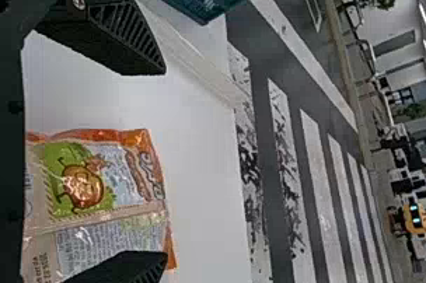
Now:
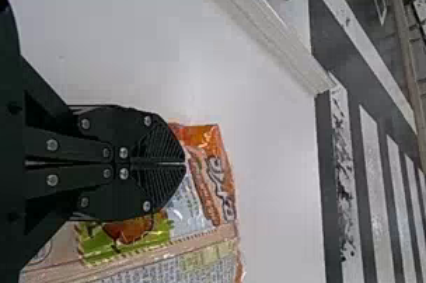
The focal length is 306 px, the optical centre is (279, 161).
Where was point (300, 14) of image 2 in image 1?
[218, 37]
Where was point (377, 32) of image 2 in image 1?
[314, 39]
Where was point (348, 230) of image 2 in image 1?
[296, 228]
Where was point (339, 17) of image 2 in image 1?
[275, 25]
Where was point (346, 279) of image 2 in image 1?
[297, 275]
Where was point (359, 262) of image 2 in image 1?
[309, 258]
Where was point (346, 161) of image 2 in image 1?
[291, 163]
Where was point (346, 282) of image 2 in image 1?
[298, 277]
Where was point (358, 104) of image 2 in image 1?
[298, 108]
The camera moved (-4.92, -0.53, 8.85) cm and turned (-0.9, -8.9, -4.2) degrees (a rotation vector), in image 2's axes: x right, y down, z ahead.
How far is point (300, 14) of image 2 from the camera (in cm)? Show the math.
Match in image 1: (218, 37)
Lens distortion: small
Without the rotation = (218, 37) rotated by (0.9, 8.9, 4.2) degrees = (275, 31)
Parallax in x = 275 - 300 = -25 px
Pixels from centre = 275 - 279 = -4 px
Depth = (focal length · move right - pixels from centre · move ahead) / parallax = (306 · (-4.92) - (-4) · 8.85) / (-25) = (-1505.52 - (-35.4)) / (-25) = -1470.12 / (-25) = 58.8 cm
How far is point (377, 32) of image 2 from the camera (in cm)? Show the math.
Match in image 1: (314, 39)
Lens distortion: small
Without the rotation = (314, 39) rotated by (0.9, 8.9, 4.2) degrees = (373, 34)
Parallax in x = 373 - 377 = -4 px, too small to triangulate
Depth by eye ≈ 489.5 cm
